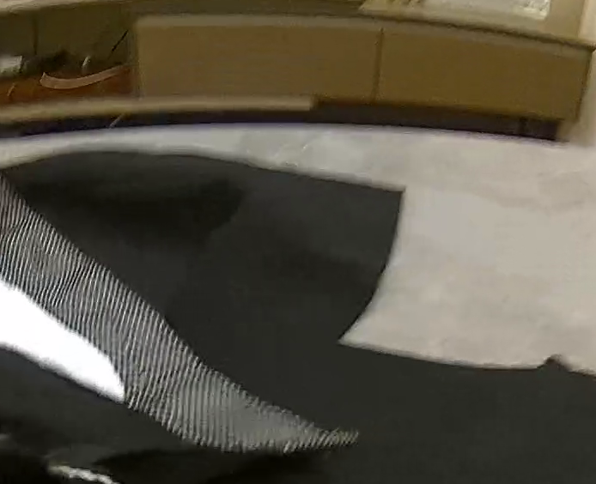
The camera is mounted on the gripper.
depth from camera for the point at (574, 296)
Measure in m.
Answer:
About 0.4 meters
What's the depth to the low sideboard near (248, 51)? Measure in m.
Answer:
About 1.5 meters
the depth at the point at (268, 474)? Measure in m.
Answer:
About 0.2 meters
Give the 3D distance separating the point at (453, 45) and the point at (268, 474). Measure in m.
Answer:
About 1.5 meters
